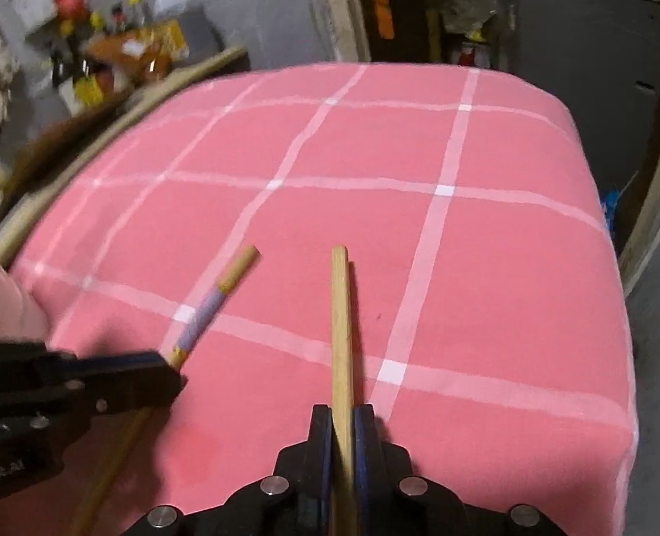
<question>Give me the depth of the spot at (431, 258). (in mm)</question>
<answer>160 mm</answer>
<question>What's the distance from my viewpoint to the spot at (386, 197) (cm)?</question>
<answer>19 cm</answer>
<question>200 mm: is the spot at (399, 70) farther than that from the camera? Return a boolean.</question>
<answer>True</answer>
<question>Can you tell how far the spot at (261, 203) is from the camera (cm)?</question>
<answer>22 cm</answer>
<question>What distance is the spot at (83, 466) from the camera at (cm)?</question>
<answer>13 cm</answer>
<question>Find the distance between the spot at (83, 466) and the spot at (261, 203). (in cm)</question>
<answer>18 cm</answer>
